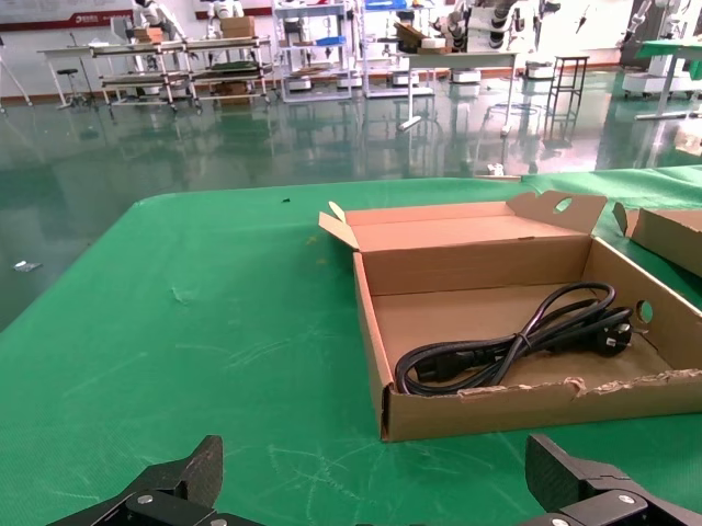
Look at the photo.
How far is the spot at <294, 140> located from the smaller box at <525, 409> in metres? About 3.51 m
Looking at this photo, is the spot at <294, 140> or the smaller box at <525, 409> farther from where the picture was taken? The spot at <294, 140>
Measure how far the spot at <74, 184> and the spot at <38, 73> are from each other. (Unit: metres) About 2.99 m
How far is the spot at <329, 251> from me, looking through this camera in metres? About 0.56 m
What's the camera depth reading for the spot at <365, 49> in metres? About 4.23 m
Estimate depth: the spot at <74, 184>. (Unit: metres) About 2.99 m
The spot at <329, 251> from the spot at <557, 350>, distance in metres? About 0.29 m
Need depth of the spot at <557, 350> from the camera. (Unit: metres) About 0.37 m
